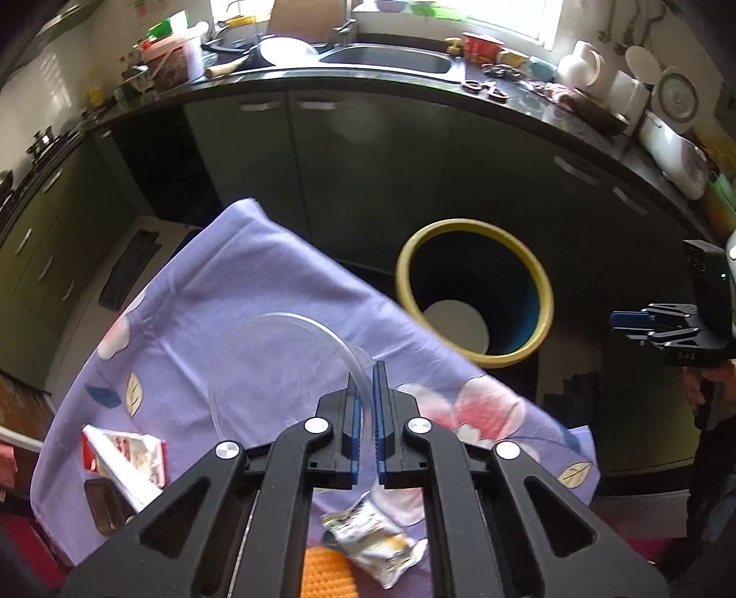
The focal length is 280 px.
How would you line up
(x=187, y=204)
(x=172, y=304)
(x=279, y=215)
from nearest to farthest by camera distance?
(x=172, y=304), (x=279, y=215), (x=187, y=204)

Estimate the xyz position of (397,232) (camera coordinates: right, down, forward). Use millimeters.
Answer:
(100, -214, 865)

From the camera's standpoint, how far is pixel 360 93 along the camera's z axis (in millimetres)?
495

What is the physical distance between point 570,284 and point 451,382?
81.1cm

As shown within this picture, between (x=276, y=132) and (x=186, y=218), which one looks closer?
(x=276, y=132)

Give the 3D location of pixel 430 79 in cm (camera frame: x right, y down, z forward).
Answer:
(13.9, -47.4, 45.7)

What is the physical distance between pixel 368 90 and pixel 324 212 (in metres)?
0.46

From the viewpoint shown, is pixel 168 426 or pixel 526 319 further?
pixel 526 319

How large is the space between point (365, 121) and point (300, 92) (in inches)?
6.93

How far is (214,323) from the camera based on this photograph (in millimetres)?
270

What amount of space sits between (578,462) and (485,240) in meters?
0.35

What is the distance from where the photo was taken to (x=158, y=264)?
3.914 feet

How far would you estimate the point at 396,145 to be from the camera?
1.951 ft

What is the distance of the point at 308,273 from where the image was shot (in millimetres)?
298

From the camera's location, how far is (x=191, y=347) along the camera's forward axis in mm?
256

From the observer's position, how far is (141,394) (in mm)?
226

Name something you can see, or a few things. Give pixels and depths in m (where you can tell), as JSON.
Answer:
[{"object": "red-white carton", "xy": [127, 451]}, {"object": "dark counter", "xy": [368, 87], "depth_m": 0.477}, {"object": "purple flowered cloth", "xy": [239, 285], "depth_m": 0.289}, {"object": "sink", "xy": [386, 60], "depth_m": 0.673}, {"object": "clear plastic cup", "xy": [275, 363]}, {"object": "crumpled wrapper", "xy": [372, 538], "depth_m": 0.151}]

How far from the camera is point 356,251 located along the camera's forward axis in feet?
3.36
